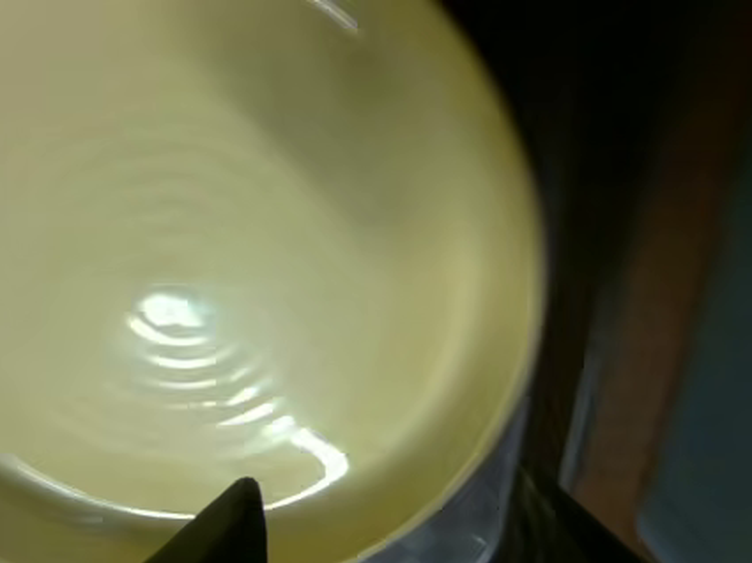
Input: In the end effector frame, what up/down move lines me up with the plate @ (174, 266) in cm?
Output: 1.9 up
Input: How far away along the pointing direction is the plate @ (174, 266) from the gripper fingertips in cm? Number only.
Output: 7.4
Input: The plate @ (174, 266) right of the gripper?
Output: no
